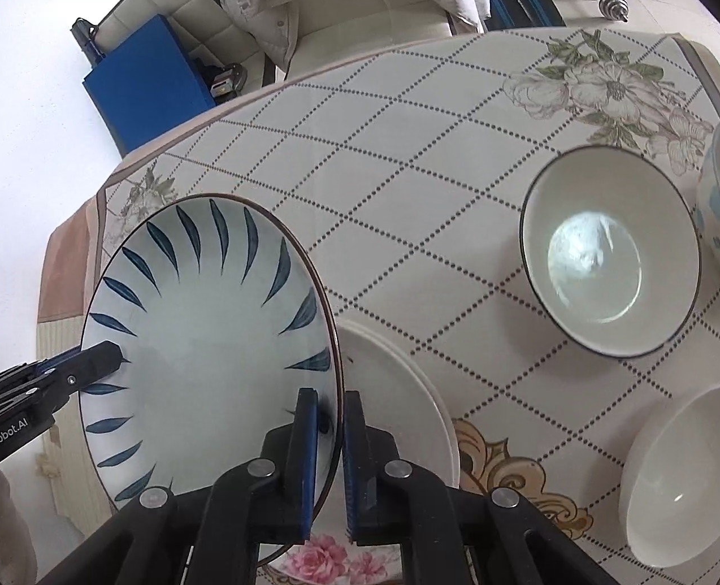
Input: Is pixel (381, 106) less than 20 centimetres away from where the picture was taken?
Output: no
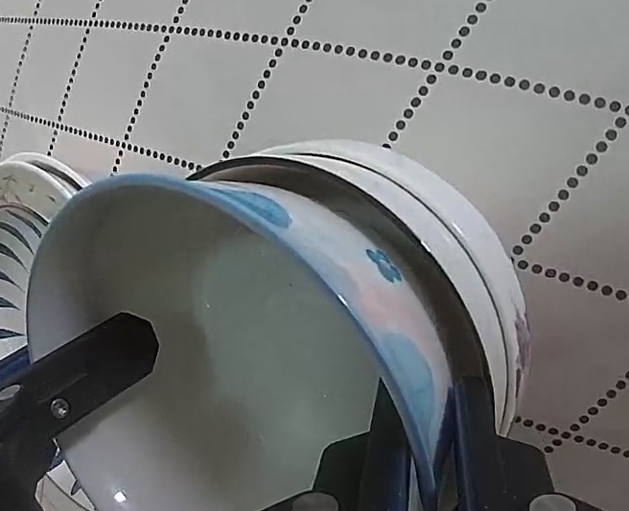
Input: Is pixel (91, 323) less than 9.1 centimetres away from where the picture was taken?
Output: no
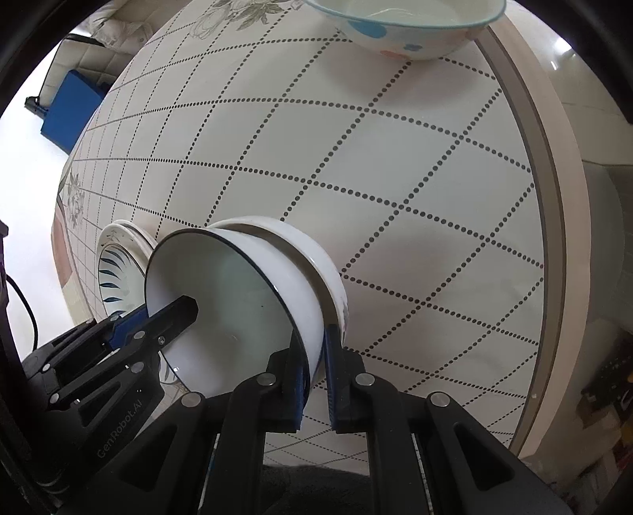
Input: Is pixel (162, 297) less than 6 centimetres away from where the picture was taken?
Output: no
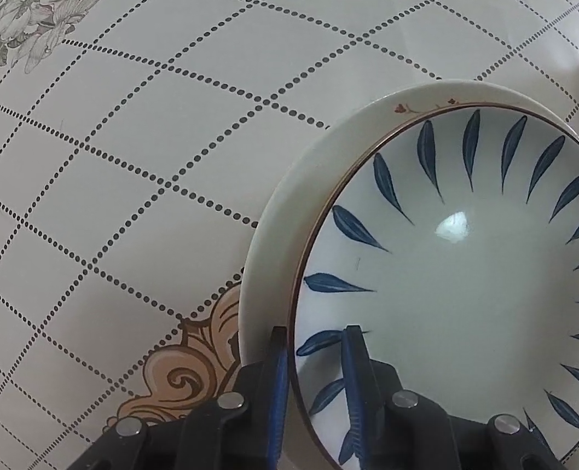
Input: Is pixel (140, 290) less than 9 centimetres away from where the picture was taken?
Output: no
